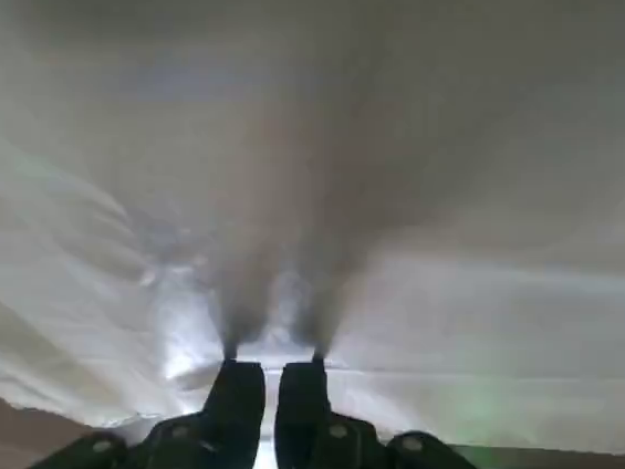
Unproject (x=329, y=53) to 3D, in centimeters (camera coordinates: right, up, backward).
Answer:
(0.3, 3.2, -7.7)

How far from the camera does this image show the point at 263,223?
0.364ft

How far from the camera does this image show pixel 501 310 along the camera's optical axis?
12.8 centimetres

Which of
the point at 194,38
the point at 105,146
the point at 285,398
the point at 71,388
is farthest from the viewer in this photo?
the point at 71,388

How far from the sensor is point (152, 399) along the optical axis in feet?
0.718

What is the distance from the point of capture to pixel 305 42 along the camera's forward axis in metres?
0.076

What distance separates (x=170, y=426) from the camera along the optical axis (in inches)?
4.03

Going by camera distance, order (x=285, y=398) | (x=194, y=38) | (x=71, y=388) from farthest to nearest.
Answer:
(x=71, y=388) → (x=285, y=398) → (x=194, y=38)

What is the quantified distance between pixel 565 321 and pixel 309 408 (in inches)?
3.20

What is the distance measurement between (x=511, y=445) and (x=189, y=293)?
0.179 m

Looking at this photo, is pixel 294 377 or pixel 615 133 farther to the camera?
pixel 294 377

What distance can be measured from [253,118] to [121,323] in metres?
0.111

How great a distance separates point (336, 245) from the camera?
0.114 meters

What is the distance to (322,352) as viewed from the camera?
6.25 inches

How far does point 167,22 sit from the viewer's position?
7.6 centimetres

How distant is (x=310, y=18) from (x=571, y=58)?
4.4cm

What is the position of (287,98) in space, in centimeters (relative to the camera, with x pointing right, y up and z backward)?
(-0.5, 2.6, -8.4)

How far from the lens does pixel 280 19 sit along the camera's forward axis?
7.4 cm

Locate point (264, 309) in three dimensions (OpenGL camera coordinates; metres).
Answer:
(-0.016, -0.025, -0.141)

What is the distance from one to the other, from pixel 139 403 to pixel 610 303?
0.218m

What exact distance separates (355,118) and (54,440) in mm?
337

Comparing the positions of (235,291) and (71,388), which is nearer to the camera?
(235,291)
